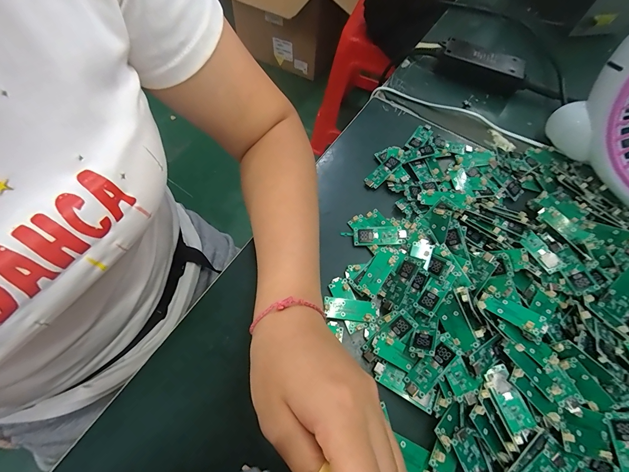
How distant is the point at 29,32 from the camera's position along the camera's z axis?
0.424 ft

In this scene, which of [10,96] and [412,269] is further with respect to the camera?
[412,269]

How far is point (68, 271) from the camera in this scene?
0.163 meters

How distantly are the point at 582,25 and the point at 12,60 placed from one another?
0.715m

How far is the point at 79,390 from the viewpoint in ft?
1.014

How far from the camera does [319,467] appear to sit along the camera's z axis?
13.1cm

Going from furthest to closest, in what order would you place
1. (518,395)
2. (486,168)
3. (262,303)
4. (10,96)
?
(486,168) > (518,395) > (262,303) > (10,96)

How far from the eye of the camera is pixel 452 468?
0.213 meters

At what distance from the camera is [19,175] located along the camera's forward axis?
0.463 feet

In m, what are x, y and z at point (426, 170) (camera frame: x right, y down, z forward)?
(0.129, -0.075, 0.343)

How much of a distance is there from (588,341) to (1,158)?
15.70 inches

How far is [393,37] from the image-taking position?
0.823m

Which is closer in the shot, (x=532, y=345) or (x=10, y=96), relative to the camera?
(x=10, y=96)

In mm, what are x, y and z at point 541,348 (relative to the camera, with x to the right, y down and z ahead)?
(187, 93, 245)

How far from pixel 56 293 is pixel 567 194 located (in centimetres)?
46.6

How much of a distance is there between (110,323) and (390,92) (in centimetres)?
42.3

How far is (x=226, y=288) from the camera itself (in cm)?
27.0

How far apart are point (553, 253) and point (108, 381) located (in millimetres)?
476

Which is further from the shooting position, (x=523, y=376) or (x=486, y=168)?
(x=486, y=168)

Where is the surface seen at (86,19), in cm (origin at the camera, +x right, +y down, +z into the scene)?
(-11.3, -10.7, 14.8)

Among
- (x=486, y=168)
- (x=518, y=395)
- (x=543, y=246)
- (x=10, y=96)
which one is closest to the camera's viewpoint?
(x=10, y=96)

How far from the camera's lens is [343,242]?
1.007ft

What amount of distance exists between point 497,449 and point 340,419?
0.172 metres
